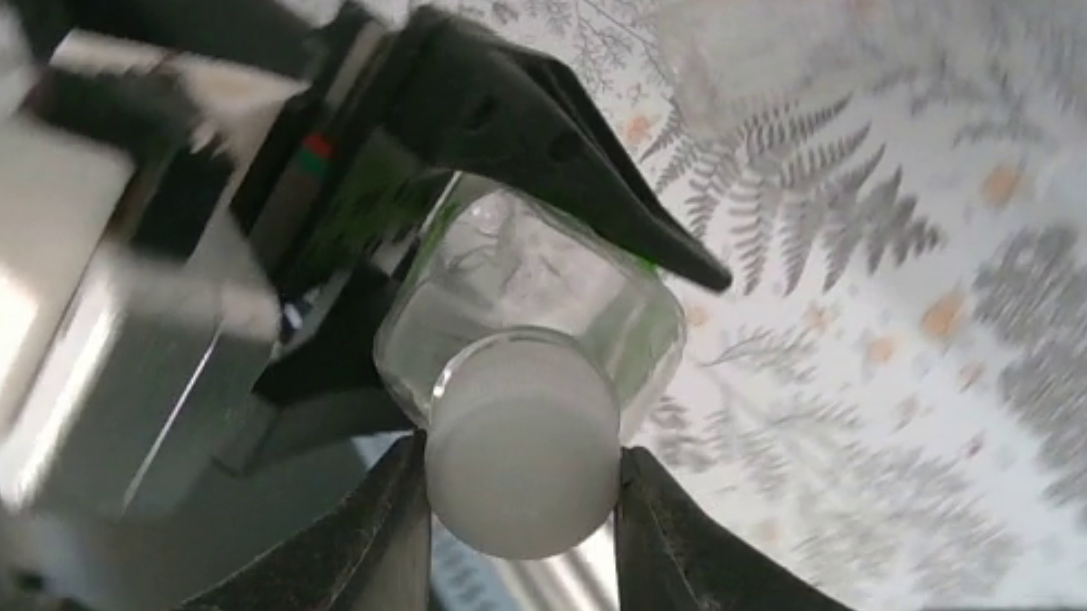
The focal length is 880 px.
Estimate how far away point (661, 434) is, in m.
0.432
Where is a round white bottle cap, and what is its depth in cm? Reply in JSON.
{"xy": [519, 434], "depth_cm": 13.6}
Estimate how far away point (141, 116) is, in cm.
10.5
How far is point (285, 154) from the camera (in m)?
0.159
